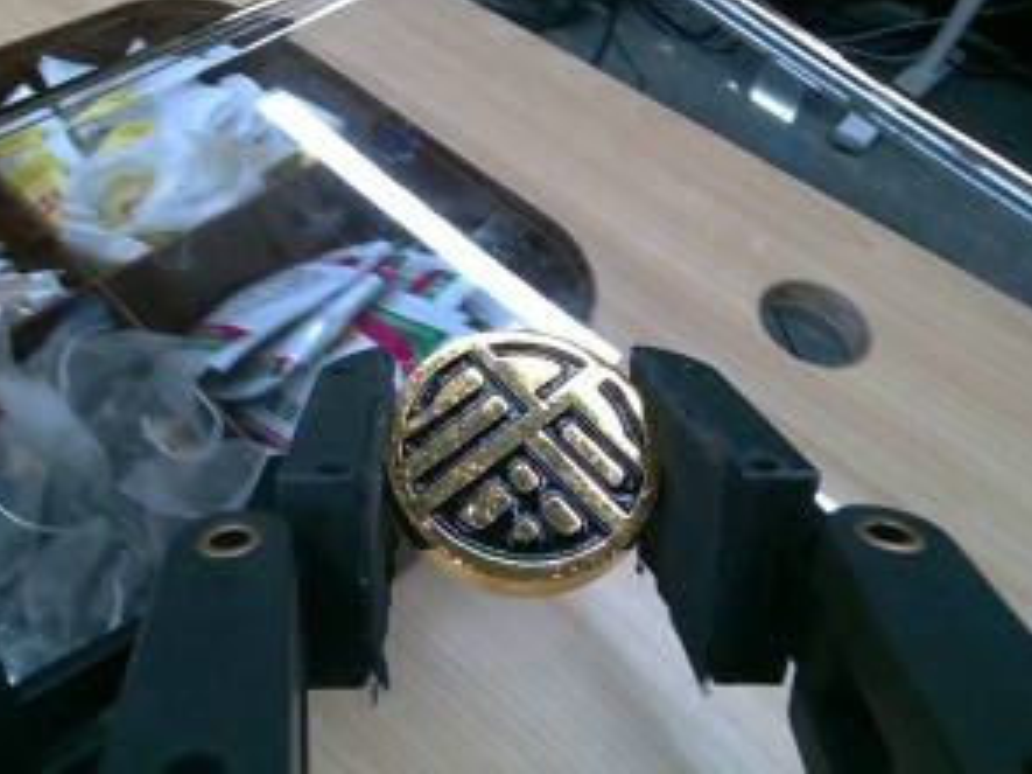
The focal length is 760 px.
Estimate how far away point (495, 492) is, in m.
0.09
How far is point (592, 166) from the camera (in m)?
0.39
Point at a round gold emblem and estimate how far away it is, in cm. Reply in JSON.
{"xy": [522, 467], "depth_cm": 8.9}
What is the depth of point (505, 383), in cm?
9.5
